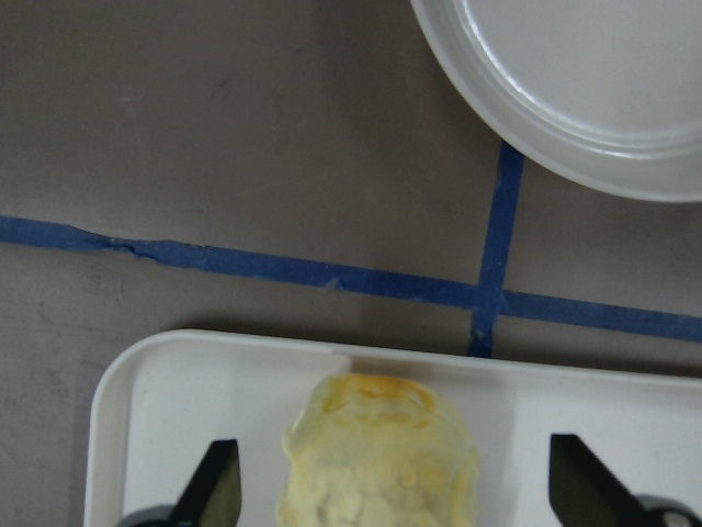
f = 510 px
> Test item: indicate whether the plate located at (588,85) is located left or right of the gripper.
right
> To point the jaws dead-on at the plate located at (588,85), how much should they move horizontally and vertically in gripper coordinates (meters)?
right by 0.077 m, then up by 0.123 m
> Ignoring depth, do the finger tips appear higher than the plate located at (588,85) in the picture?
no
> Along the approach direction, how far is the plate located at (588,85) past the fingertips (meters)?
0.044 m
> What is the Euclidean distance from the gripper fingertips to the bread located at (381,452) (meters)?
0.006 m
